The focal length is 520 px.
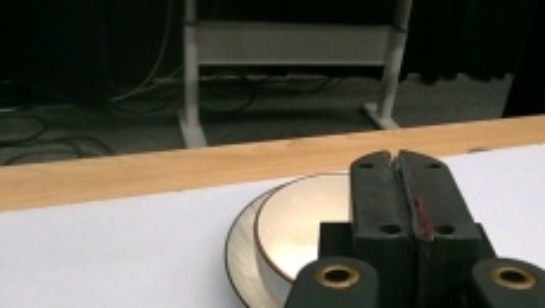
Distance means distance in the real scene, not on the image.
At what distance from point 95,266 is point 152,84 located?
168.5 cm

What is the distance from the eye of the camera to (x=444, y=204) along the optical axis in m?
0.085

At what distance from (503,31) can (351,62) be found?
106.2 cm

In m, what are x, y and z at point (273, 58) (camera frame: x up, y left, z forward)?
(0.326, -0.009, 1.782)

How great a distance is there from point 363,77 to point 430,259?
2305 mm

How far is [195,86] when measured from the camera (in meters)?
1.726

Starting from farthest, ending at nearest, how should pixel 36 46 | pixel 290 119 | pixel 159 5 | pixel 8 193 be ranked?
pixel 290 119 > pixel 159 5 > pixel 36 46 > pixel 8 193

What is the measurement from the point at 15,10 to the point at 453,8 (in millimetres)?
1729

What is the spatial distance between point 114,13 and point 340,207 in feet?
5.178

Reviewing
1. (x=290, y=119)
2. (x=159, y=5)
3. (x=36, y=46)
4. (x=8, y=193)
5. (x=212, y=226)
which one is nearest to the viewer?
(x=212, y=226)

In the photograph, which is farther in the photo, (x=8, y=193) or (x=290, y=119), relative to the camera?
(x=290, y=119)

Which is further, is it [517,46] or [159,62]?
[517,46]

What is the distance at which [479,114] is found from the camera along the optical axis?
220.8 cm

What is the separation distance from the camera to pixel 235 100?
6.897 feet

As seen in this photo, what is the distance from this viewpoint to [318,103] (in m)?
2.143

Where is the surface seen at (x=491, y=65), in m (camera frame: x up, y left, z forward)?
(0.458, -1.123, 2.527)

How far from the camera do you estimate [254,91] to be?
7.189 feet

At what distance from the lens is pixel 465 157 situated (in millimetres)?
520

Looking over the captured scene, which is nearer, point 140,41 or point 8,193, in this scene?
point 8,193

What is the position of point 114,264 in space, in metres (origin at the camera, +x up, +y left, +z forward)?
(-0.076, 0.107, 0.369)

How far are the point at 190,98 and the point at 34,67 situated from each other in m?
0.453

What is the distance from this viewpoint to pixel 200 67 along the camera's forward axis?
2130mm

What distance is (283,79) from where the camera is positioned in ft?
7.576
